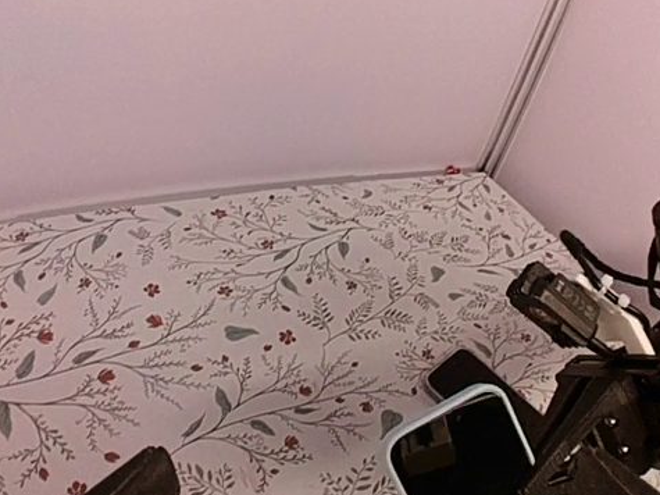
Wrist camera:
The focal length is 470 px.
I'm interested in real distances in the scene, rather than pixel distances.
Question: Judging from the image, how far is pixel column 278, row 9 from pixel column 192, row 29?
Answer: Roughly 0.101 meters

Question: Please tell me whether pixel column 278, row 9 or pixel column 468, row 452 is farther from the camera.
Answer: Pixel column 278, row 9

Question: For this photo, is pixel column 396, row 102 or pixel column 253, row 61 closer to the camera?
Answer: Pixel column 253, row 61

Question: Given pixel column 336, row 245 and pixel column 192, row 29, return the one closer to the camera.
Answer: Pixel column 192, row 29

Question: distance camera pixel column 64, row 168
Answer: Roughly 0.488 meters

